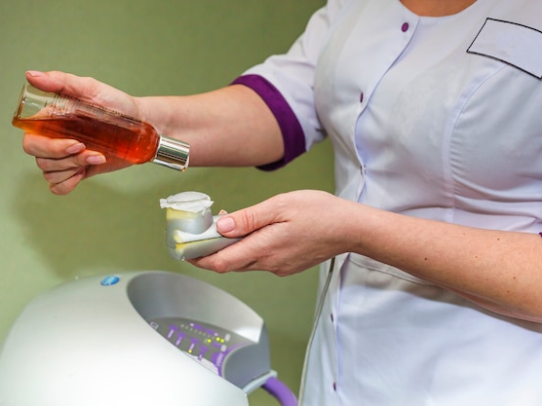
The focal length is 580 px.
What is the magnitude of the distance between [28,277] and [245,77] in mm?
553

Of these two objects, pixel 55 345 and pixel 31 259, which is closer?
pixel 55 345

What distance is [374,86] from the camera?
85 centimetres

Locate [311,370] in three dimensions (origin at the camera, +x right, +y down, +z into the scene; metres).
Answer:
(0.07, 0.29, 1.03)

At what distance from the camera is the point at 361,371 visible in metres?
0.92

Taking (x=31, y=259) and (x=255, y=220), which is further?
(x=31, y=259)

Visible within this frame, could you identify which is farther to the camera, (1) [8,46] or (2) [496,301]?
(1) [8,46]

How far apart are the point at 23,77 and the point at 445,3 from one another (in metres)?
0.71

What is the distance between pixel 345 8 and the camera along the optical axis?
3.25 ft

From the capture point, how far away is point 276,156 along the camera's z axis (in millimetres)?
1064

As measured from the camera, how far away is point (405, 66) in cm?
83

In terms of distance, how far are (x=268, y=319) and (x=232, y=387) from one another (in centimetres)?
72

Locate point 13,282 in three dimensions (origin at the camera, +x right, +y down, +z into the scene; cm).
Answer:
(-48, 15, 107)

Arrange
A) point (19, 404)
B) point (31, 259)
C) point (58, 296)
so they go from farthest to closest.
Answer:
point (31, 259) > point (58, 296) > point (19, 404)

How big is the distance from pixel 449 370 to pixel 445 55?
17.1 inches

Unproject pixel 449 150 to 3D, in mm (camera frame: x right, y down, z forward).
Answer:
(231, -68, 758)

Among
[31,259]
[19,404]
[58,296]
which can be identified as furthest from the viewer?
[31,259]

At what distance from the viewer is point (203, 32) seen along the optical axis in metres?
1.24

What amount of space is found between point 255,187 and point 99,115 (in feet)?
2.25

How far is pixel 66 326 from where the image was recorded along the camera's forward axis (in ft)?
2.61

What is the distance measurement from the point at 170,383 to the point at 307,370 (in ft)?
1.21

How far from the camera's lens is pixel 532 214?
30.3 inches

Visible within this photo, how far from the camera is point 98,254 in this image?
1.18 m
